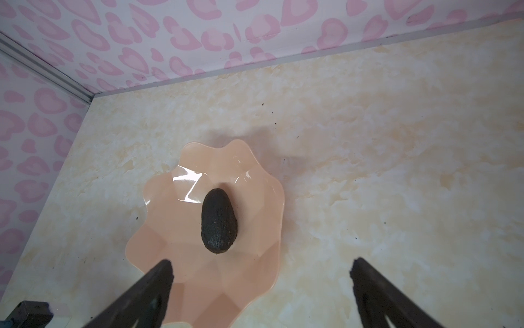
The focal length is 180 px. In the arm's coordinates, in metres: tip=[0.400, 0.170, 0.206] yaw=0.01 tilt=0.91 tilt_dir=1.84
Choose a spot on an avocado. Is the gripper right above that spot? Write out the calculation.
Avocado: pixel (219, 220)
Going straight down, the gripper lands at: (301, 253)
Error right in the picture ≈ -0.107 m
Error up in the picture ≈ 0.043 m
Picture right, in the arm's axes = (cos(yaw), sin(yaw)) = (cos(0.01), sin(0.01)) = (1.000, 0.010)
Picture up, in the arm's axes = (-sin(yaw), cos(yaw)) = (-0.010, 1.000)
Move = error right × picture right + error up × picture up = -0.107 × (1.000, 0.010) + 0.043 × (-0.010, 1.000) = (-0.107, 0.042) m
New position = tip + move = (0.400, 0.170) + (-0.107, 0.042) = (0.293, 0.212) m
Length of the move = √((-0.107)² + 0.042²) = 0.115 m
Lined up (within 0.02 m)? 0.115 ≥ 0.02, so no
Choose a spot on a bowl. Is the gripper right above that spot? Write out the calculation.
Bowl: pixel (219, 283)
Going straight down, the gripper lands at: (301, 253)
Error right in the picture ≈ -0.119 m
Error up in the picture ≈ -0.036 m
Picture right, in the arm's axes = (cos(yaw), sin(yaw)) = (cos(0.01), sin(0.01)) = (1.000, 0.010)
Picture up, in the arm's axes = (-sin(yaw), cos(yaw)) = (-0.010, 1.000)
Move = error right × picture right + error up × picture up = -0.119 × (1.000, 0.010) + (-0.036) × (-0.010, 1.000) = (-0.119, -0.037) m
New position = tip + move = (0.400, 0.170) + (-0.119, -0.037) = (0.281, 0.133) m
Length of the move = √((-0.119)² + (-0.037)²) = 0.125 m
Lined up (within 0.02 m)? 0.125 ≥ 0.02, so no
